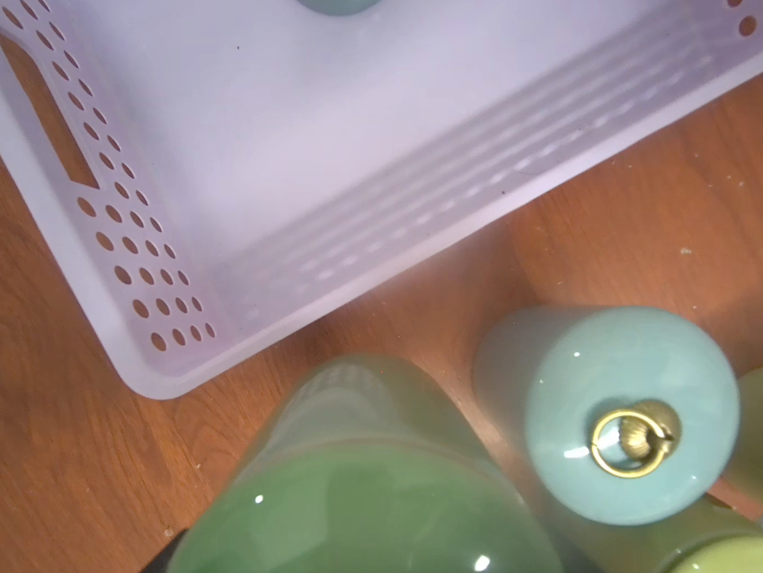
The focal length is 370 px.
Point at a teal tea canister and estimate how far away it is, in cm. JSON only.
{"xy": [607, 390], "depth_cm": 13.3}
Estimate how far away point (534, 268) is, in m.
0.222
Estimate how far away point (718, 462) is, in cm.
13.7
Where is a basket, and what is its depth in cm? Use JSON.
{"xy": [297, 147], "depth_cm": 21.8}
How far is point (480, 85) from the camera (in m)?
0.213
